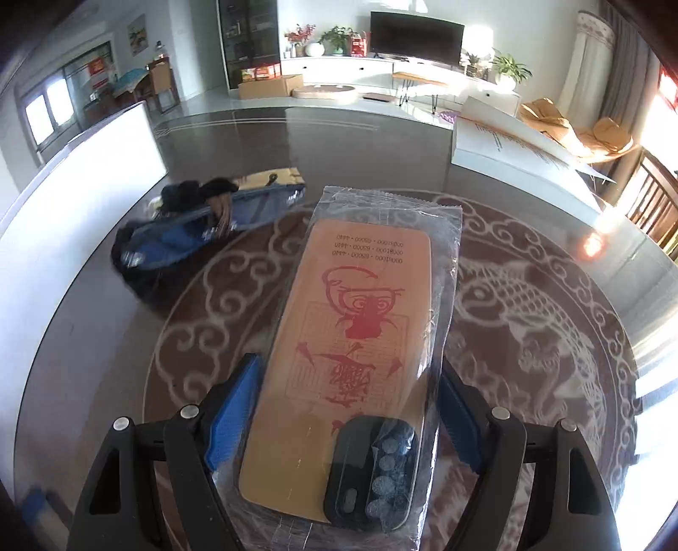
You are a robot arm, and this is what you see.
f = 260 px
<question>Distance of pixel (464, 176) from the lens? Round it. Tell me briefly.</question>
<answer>Pixel (464, 176) sits about 9 inches away.</answer>
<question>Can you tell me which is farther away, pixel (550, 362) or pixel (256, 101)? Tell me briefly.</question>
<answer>Farther: pixel (256, 101)</answer>
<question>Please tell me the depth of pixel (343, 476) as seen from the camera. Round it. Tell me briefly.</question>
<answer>It's about 3 inches away.</answer>
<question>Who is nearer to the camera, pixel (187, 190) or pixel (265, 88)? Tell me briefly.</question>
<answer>I'd say pixel (187, 190).</answer>
